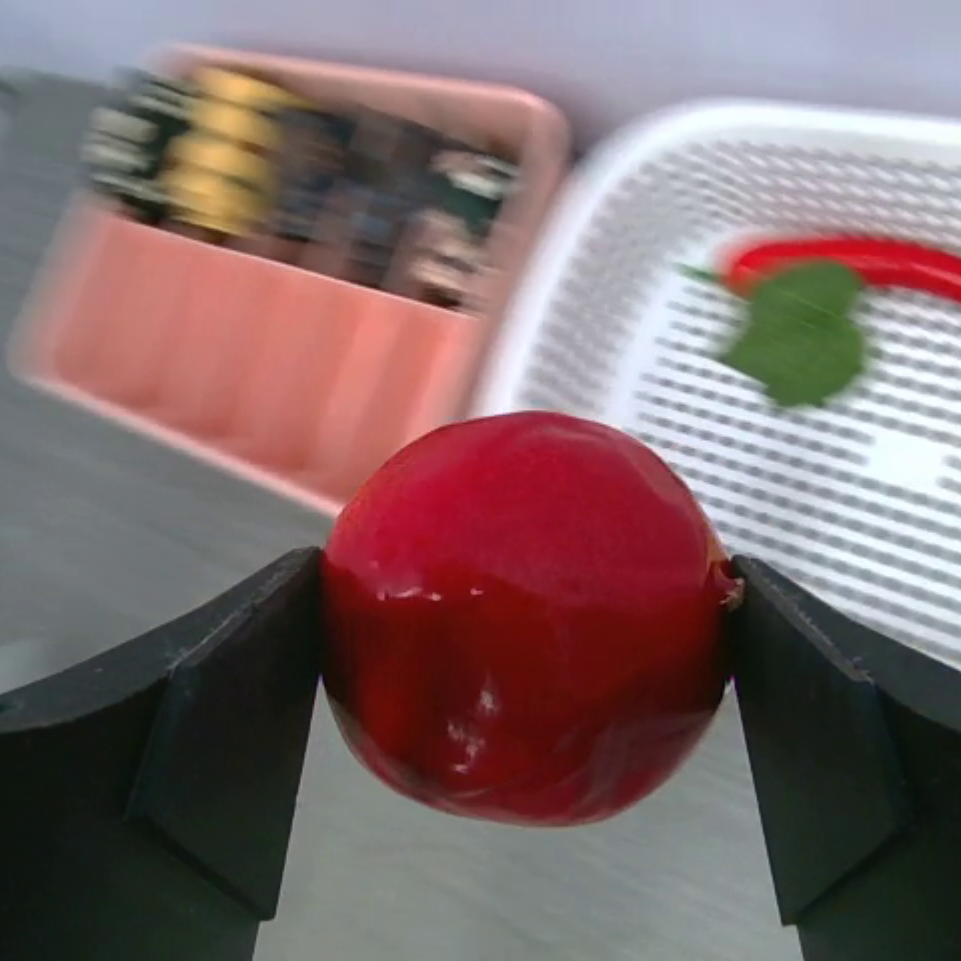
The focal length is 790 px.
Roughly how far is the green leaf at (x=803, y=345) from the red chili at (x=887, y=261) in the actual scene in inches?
2.2 in
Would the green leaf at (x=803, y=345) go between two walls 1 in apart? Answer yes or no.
no
